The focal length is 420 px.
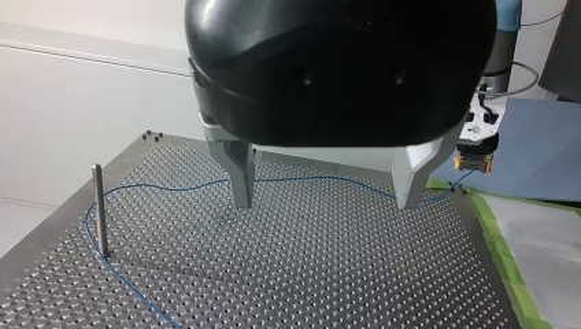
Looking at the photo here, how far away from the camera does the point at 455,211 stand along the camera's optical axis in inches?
36.69

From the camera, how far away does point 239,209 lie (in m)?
0.812

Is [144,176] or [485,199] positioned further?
[485,199]

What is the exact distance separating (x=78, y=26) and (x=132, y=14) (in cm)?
23.6

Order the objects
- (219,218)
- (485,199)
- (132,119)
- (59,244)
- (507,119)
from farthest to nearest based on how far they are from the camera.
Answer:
(132,119) → (507,119) → (485,199) → (219,218) → (59,244)

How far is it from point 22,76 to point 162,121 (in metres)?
0.521

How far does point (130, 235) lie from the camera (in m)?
0.698

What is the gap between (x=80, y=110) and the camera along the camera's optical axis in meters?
1.555

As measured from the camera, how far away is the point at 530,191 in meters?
1.075

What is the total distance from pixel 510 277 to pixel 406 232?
0.642ft

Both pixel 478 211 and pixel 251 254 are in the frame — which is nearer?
pixel 251 254

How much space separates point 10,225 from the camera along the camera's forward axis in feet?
5.484

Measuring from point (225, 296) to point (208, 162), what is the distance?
1.408 feet

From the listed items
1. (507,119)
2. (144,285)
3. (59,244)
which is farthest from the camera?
(507,119)

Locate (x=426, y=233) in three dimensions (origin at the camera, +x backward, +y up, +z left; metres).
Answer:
(-0.834, -0.112, -0.263)

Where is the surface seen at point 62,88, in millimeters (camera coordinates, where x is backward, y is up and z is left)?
(-1519, 324, 846)

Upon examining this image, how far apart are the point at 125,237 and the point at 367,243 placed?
1.395ft

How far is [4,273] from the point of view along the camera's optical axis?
0.583 metres

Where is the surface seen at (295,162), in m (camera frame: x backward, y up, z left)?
(-1.036, 0.038, 0.000)

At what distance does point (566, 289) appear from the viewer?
0.752 metres

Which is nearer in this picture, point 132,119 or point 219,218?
point 219,218

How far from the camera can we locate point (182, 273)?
0.636 m

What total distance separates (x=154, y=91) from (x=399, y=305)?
1193 mm
